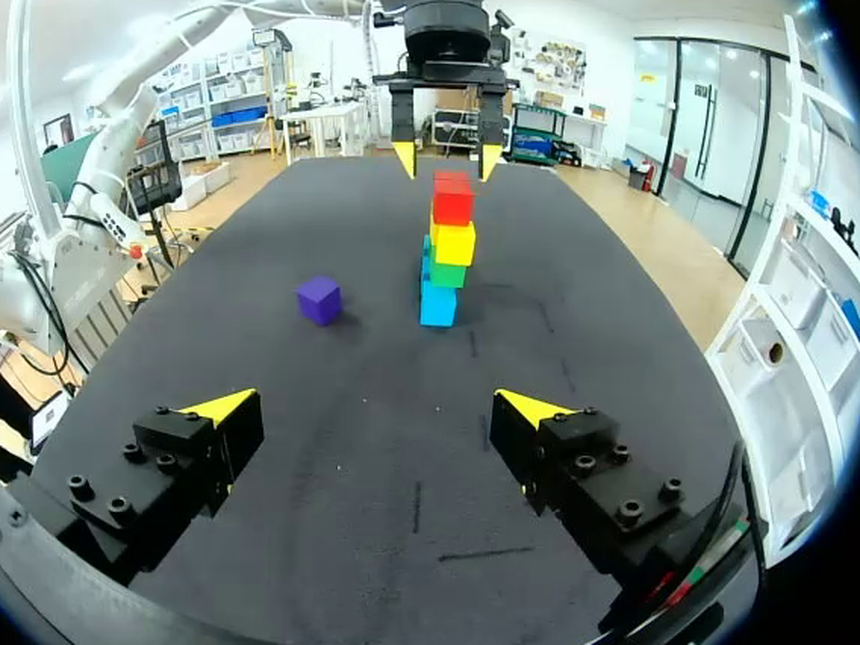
Operator: If we want the small purple cube at <320, 294> and the yellow cube at <454, 241> less likely to touch, which way should the yellow cube at <454, 241> be nudged sideways in the picture, left or right?
1. left 2. right
Robot: 2
Operator: Packing a shelf left to right in the order shown in the photo, does the small purple cube at <320, 294> go in before or after the yellow cube at <454, 241>?
1. after 2. before
Robot: 2
